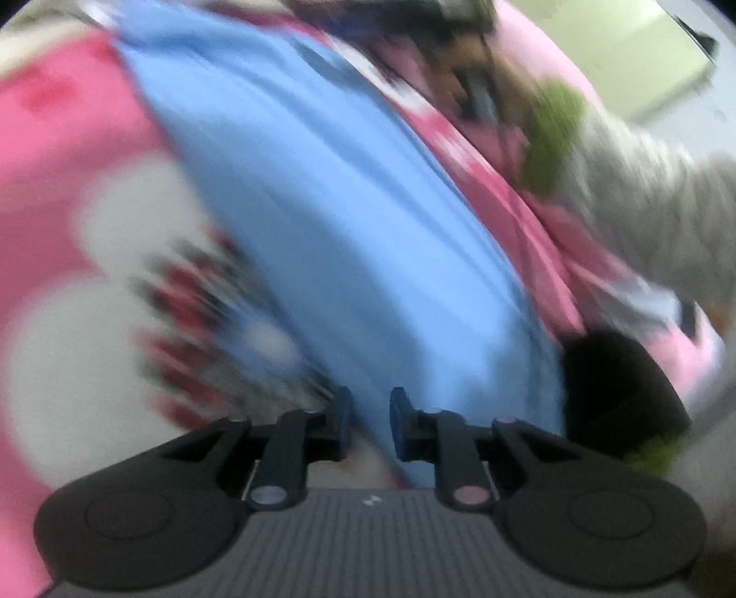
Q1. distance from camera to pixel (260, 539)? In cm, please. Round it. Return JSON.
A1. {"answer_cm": 5}

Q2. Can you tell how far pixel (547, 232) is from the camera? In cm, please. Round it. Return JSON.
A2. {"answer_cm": 45}

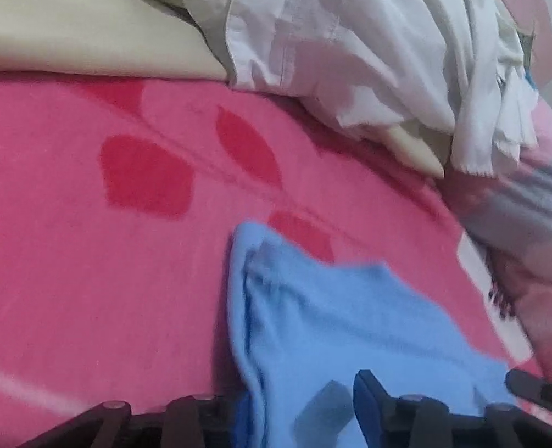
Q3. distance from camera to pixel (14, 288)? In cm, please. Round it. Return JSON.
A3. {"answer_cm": 10}

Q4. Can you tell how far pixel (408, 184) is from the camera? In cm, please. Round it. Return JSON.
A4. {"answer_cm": 39}

